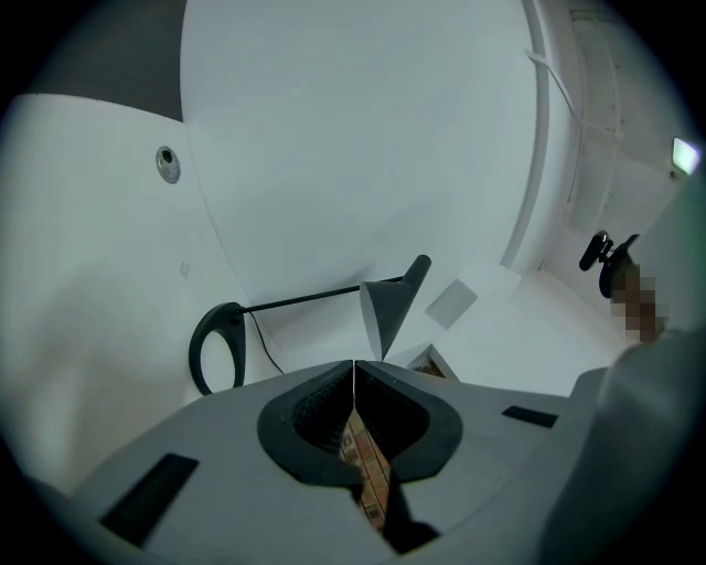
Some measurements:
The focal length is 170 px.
Query: Would you say the point at (241, 236) or the point at (461, 297) is farther from the camera?
Result: The point at (461, 297) is the more distant one.
Query: Need the closer of the point at (264, 177) and the point at (490, 370) to the camera.
Result: The point at (264, 177) is closer.
Query: What's the range from the camera to the point at (293, 130)? I need it in cm.
Result: Approximately 24.7cm.
Query: which one closer to camera, the point at (374, 264) or the point at (293, 190)?
Result: It's the point at (293, 190).
Query: I'd like to know the distance between the point at (264, 177) and the point at (241, 236). I need it in cm.
Result: The distance is about 14.1cm.
